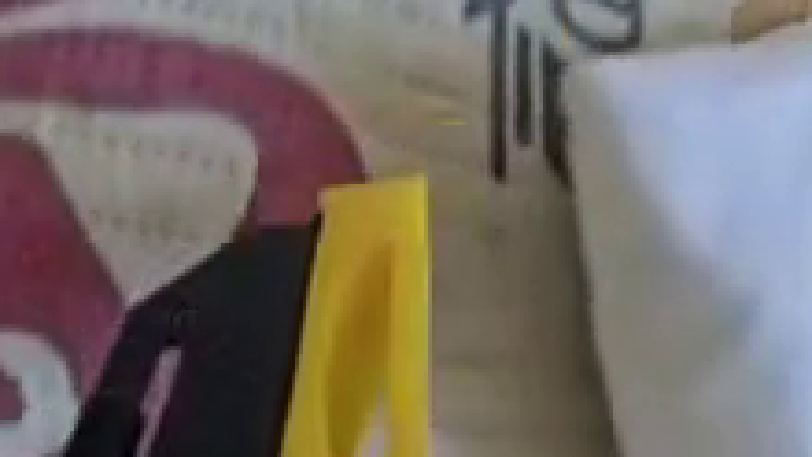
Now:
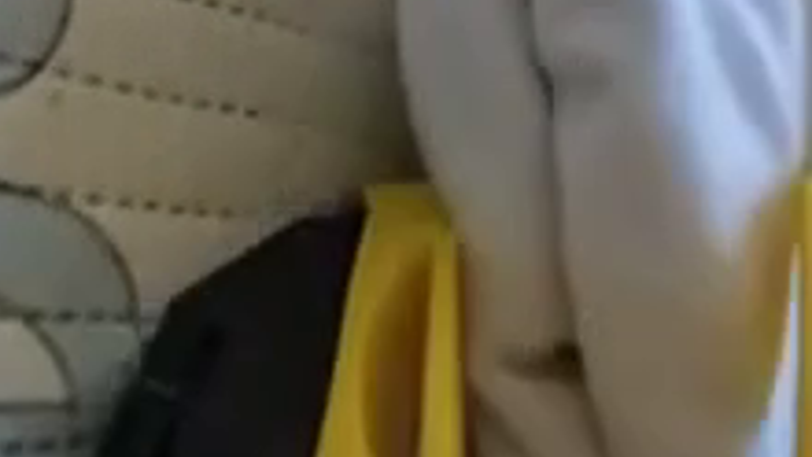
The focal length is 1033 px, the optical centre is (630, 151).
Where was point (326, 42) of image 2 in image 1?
out of view
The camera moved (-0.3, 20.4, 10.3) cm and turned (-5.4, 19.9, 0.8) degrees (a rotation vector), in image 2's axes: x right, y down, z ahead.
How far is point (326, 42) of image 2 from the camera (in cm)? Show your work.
Match in image 1: out of view, so can't triangulate
Depth by eye: about 15.0 cm
